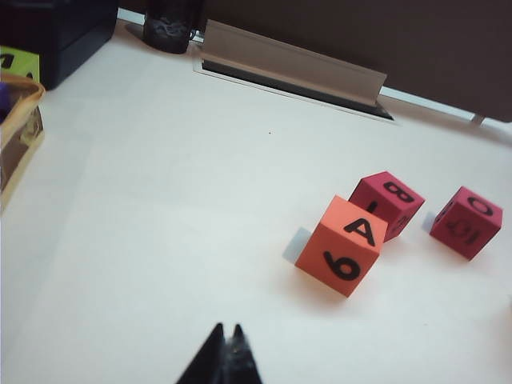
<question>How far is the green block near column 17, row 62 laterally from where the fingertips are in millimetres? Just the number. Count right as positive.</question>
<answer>-210</answer>
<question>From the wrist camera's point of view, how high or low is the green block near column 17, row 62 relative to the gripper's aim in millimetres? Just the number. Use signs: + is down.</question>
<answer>-25</answer>
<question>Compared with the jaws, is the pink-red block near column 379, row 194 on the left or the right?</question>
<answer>right</answer>
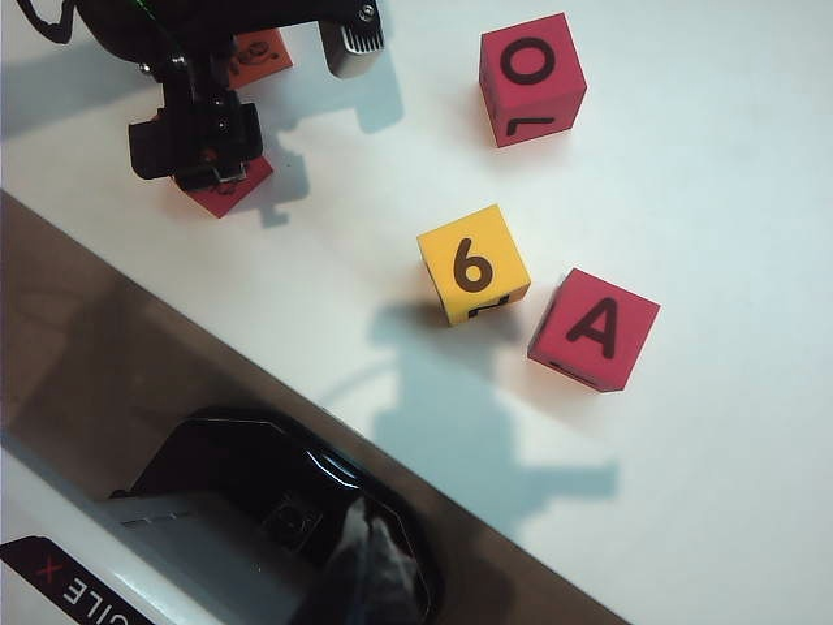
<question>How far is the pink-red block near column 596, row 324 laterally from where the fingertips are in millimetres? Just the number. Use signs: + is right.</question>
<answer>98</answer>
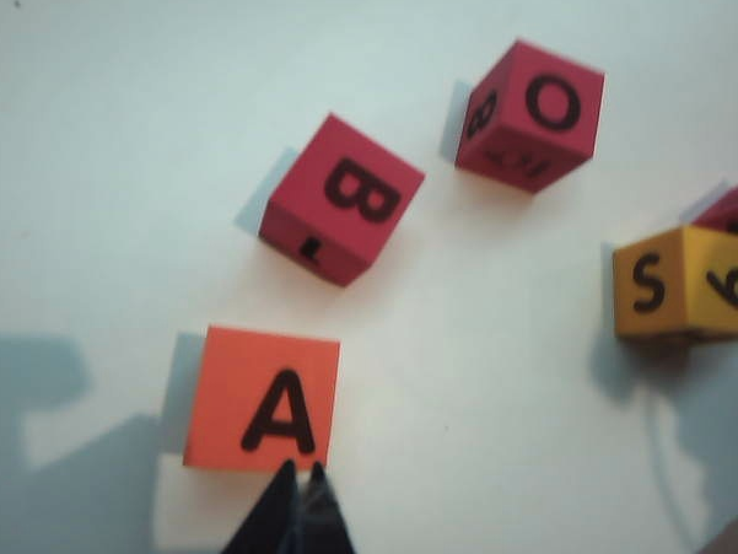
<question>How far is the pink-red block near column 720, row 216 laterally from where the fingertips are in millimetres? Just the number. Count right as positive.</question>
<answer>213</answer>
